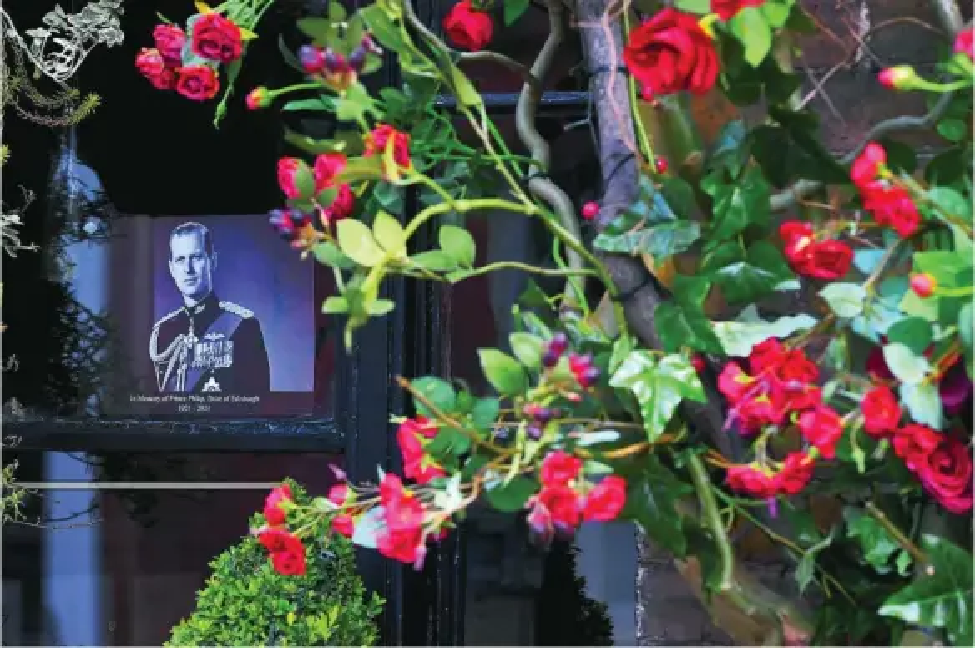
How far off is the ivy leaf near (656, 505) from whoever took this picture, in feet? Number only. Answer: 4.0
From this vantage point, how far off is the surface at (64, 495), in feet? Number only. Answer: 6.4
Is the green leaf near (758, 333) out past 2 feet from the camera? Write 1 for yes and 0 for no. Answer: 1
